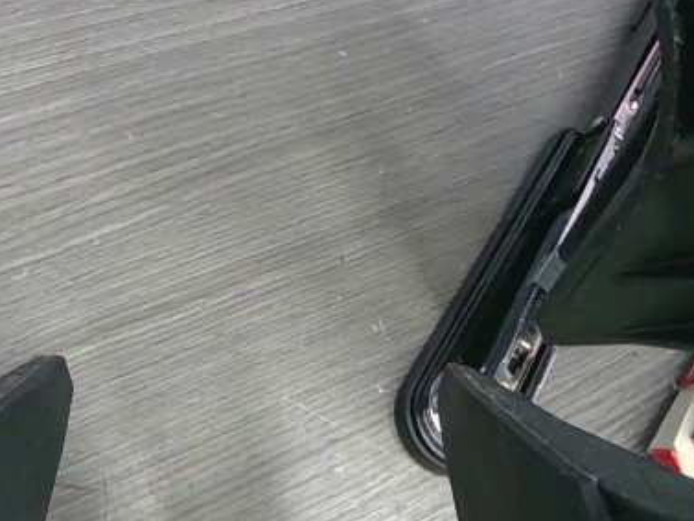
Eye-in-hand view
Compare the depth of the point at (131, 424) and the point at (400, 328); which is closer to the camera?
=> point at (131, 424)
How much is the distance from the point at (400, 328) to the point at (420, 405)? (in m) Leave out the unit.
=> 0.030
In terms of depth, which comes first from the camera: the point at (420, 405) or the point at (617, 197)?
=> point at (617, 197)
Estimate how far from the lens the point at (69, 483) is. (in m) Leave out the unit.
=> 0.212
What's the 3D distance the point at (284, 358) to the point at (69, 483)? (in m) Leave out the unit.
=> 0.082
